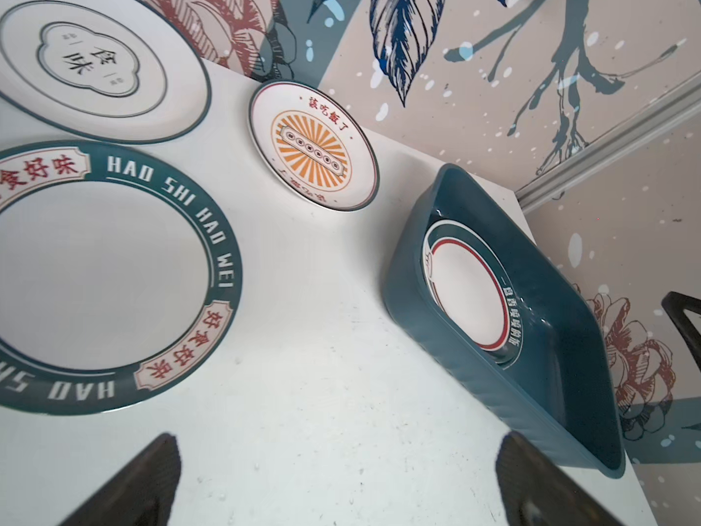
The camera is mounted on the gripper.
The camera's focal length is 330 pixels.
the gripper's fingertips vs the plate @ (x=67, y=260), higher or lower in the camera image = Lower.
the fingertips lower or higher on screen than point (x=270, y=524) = Higher.
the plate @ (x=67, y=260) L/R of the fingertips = Left.
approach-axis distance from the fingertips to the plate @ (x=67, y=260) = 139 millimeters.
